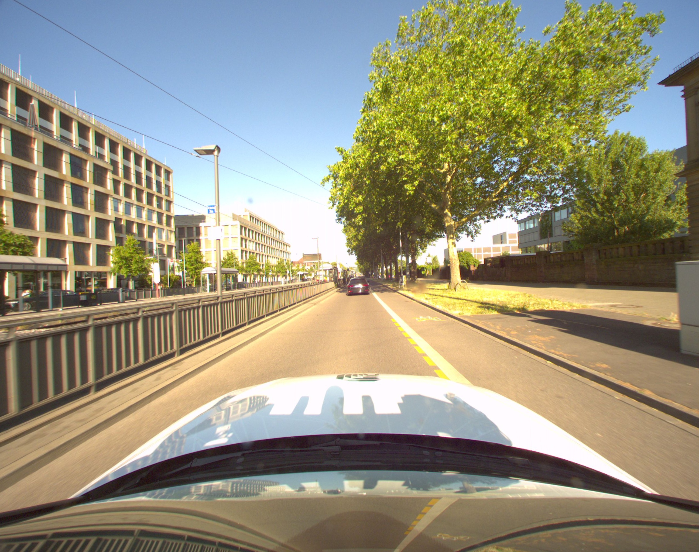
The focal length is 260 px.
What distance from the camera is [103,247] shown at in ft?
122

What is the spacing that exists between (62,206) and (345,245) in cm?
4298

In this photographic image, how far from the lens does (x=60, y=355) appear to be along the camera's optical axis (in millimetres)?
2853

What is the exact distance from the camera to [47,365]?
108 inches

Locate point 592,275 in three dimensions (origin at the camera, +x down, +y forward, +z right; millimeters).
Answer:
(34, 16713, 15214)

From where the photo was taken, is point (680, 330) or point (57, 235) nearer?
point (680, 330)

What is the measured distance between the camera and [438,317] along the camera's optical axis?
29.7 ft

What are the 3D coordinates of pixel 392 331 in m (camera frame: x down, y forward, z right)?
(1.54, 7.18, 1.05)

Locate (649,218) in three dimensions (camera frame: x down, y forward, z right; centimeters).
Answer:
(-535, 2532, 2859)

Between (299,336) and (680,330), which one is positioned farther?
(299,336)

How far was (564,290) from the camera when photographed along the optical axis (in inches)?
555

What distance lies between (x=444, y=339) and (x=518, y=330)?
181 cm

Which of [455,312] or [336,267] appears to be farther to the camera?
[336,267]

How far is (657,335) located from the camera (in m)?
5.22

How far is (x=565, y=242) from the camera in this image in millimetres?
62493

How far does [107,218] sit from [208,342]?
46.6m

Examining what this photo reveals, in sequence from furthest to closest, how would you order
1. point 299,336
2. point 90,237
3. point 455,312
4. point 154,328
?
point 90,237
point 455,312
point 299,336
point 154,328

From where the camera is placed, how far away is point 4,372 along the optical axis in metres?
2.40

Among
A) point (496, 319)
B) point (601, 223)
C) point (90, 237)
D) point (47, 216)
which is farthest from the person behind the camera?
point (90, 237)

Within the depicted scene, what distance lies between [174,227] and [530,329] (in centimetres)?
9504

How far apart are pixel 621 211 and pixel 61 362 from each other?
3881 centimetres

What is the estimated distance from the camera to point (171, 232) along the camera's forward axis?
6568 centimetres

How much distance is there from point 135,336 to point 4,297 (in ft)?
57.2
